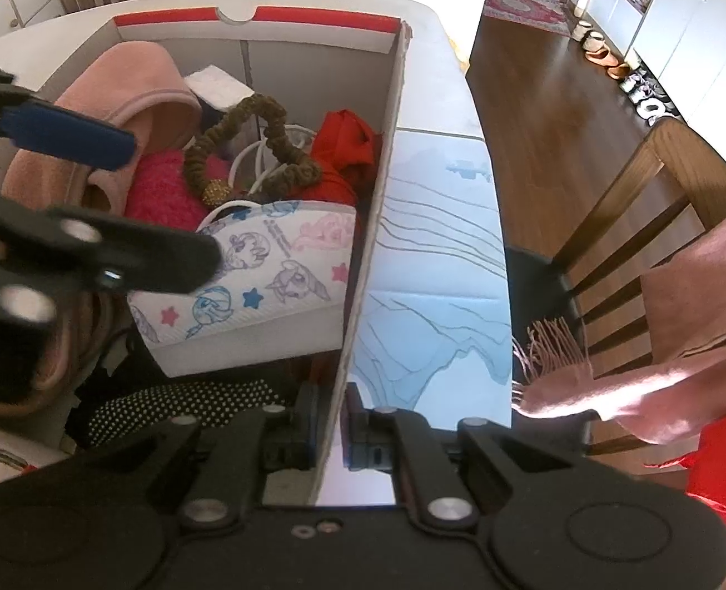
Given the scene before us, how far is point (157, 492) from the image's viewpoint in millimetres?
58

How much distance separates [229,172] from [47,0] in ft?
3.992

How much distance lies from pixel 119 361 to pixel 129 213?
0.291ft

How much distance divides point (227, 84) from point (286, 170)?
0.082 m

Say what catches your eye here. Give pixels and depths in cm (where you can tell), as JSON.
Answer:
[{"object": "cardboard box", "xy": [378, 182]}, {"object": "black dotted cloth", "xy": [183, 398], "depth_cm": 16.8}]

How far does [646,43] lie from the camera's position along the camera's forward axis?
1513 mm

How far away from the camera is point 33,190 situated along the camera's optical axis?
142 millimetres

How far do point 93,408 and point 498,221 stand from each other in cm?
27.5

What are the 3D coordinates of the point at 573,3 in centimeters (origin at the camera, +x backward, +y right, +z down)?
(-201.1, 147.8, -196.0)

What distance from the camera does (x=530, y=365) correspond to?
1.783 ft

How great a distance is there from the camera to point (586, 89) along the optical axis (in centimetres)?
162.5

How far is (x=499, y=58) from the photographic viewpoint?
1641 millimetres

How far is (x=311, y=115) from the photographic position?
278mm

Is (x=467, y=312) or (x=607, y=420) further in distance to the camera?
(x=607, y=420)

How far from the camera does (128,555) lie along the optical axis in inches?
1.56

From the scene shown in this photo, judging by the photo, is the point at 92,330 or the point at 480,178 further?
the point at 480,178

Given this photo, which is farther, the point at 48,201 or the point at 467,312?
the point at 467,312

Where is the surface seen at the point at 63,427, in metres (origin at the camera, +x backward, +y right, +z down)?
(-0.178, -0.166, 0.075)
